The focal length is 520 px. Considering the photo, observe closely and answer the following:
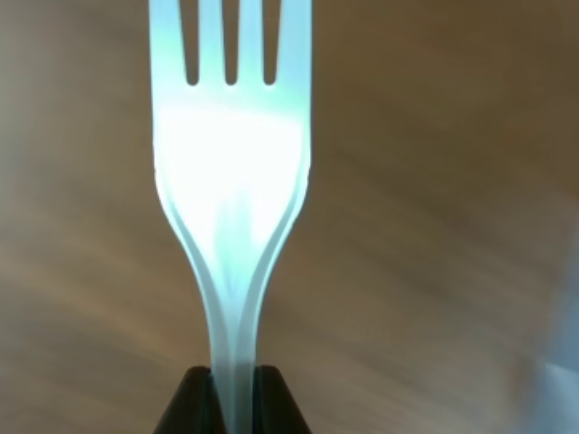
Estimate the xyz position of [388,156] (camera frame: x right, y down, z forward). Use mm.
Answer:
(55, -34, 303)

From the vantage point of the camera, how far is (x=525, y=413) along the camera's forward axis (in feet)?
1.07

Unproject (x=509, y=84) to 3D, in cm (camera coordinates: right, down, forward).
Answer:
(13.7, -8.4, 34.2)

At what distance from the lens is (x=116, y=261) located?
0.24m

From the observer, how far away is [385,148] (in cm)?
30.2

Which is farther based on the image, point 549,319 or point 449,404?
point 549,319

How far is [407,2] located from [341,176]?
117mm

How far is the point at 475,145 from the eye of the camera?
0.33 m

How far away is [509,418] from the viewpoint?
1.052 feet

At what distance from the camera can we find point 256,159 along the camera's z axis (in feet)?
0.29

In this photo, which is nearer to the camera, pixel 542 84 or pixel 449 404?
pixel 449 404

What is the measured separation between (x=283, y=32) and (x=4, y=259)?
182 mm

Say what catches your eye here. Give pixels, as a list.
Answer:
- white fork (232,158)

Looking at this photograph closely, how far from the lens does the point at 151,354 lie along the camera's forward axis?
0.796 feet

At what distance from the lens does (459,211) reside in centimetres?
31.9

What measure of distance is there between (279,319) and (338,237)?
55 millimetres

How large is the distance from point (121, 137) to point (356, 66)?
5.44 inches

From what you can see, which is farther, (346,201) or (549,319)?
(549,319)
